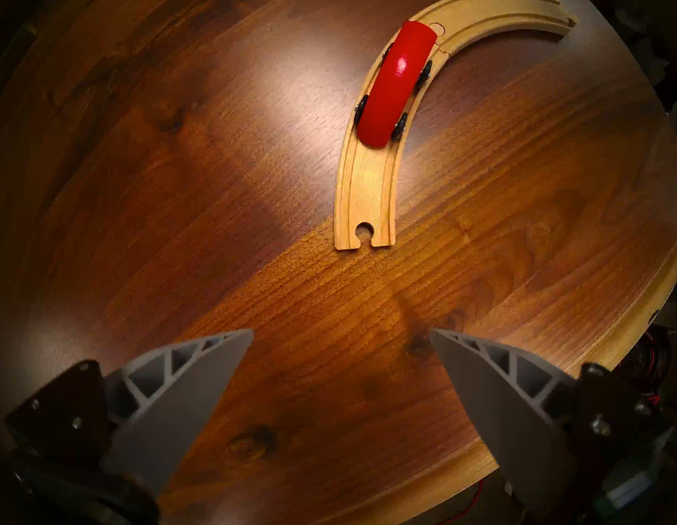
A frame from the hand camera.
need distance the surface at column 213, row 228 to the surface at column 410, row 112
Approx. 158mm
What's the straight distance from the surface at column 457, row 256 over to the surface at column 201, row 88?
Approx. 226mm
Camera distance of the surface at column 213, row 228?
Approx. 188mm
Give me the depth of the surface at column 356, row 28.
Approx. 177mm
